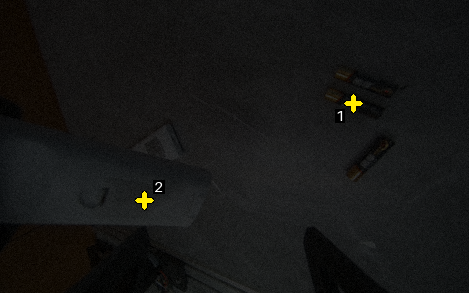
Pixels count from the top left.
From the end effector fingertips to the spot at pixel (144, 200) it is 59 mm.
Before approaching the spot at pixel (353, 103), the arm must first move 103 mm to the right and 54 mm up.
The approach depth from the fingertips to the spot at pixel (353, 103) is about 71 mm.
